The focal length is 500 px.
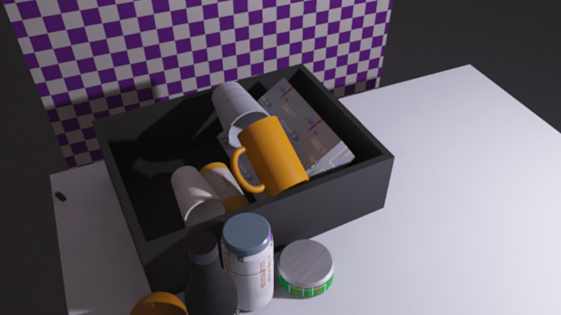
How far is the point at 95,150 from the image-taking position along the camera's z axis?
4.400 feet

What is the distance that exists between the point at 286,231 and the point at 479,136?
479 mm

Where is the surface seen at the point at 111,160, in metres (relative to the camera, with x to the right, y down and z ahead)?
(-0.257, 0.005, 0.757)

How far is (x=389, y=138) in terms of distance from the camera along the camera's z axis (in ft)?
3.219

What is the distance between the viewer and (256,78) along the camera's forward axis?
0.922 m

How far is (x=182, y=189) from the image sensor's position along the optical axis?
0.764 metres

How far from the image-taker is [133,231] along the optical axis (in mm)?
658

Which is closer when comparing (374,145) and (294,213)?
(294,213)

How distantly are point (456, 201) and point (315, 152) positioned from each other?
0.278m

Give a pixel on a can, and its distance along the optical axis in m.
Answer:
(305, 268), 0.716 m

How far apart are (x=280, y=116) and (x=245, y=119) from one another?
0.065 m

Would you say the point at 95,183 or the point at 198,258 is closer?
the point at 198,258

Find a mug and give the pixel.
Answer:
(268,158)

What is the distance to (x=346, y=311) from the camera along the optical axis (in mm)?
705

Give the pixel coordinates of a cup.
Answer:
(194, 194)

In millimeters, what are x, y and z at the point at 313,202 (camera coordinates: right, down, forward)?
(50, 67, 741)

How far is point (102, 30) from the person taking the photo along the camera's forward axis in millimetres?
1141

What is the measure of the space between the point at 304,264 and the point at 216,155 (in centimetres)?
31.2

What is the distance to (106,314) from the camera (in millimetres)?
701

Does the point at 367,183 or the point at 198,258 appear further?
the point at 367,183
